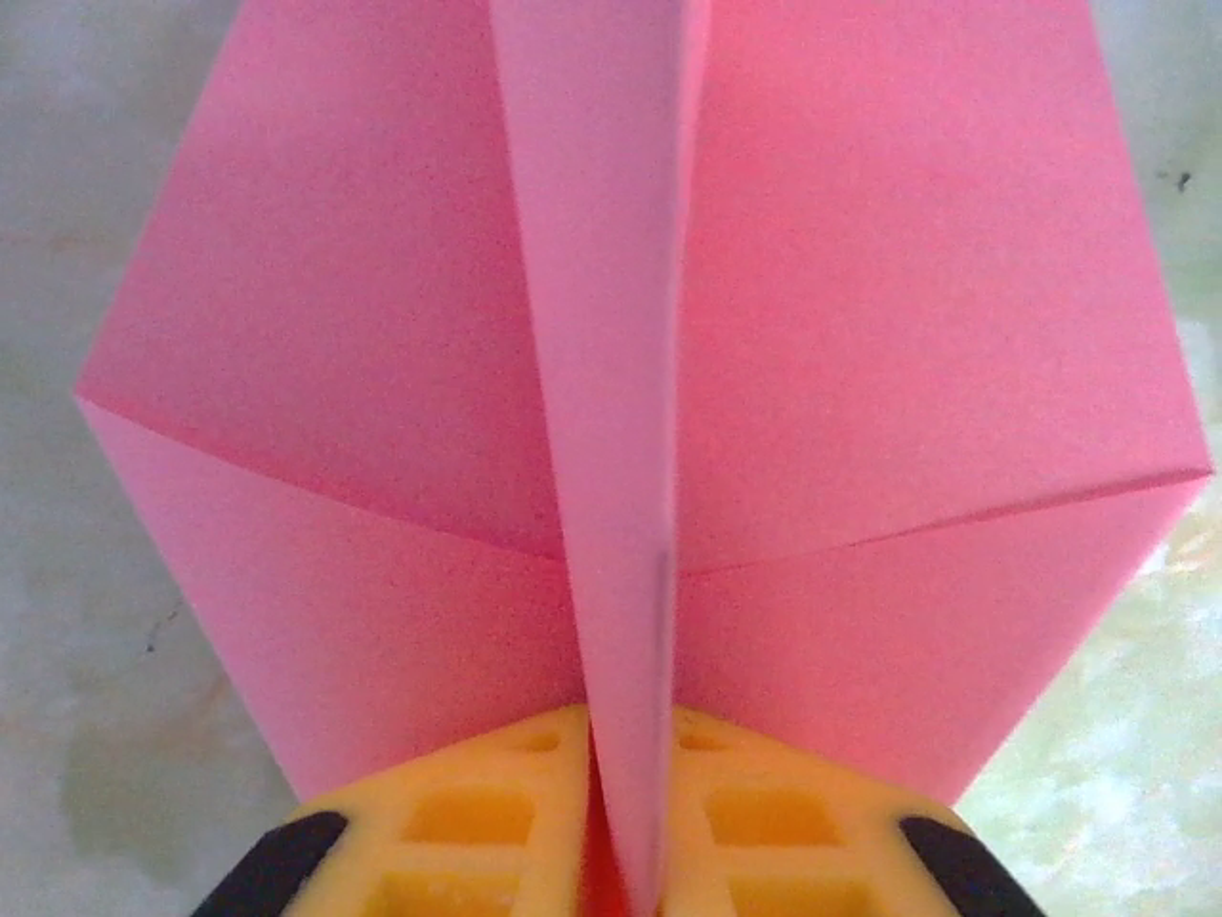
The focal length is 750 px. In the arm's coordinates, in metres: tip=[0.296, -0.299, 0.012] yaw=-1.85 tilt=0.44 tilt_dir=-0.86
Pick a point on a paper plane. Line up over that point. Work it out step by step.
Paper plane: at (384, 440)
Going straight down, the gripper lands at: (619, 692)
Error right in the picture ≈ -0.027 m
Error up in the picture ≈ 0.034 m
Picture right, in the arm's axes = (cos(yaw), sin(yaw)) = (cos(-1.85), sin(-1.85)) = (-0.276, -0.961)
Picture up, in the arm's axes = (-sin(yaw), cos(yaw)) = (0.961, -0.276)
Move = error right × picture right + error up × picture up = -0.027 × (-0.276, -0.961) + 0.034 × (0.961, -0.276) = (0.040, 0.017) m
Target = tip + move = (0.296, -0.299) + (0.040, 0.017) = (0.336, -0.282) m
Length of the move = √(0.040² + 0.017²) = 0.043 m
Already lined up (within 0.02 m)? 0.043 ≥ 0.02, so no
